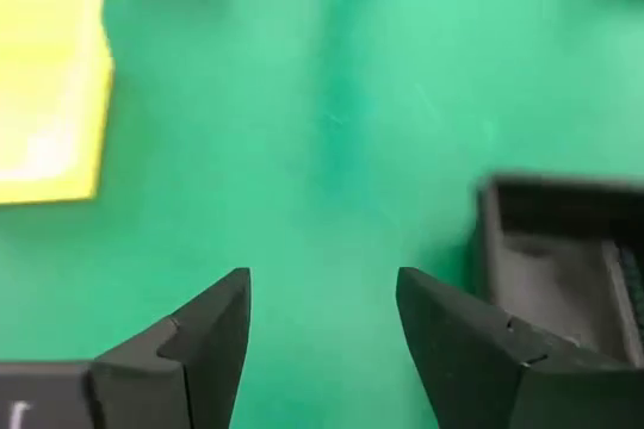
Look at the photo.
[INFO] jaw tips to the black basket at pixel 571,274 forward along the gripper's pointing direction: 119 mm
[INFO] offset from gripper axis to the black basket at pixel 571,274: 170 mm to the right, 65 mm down
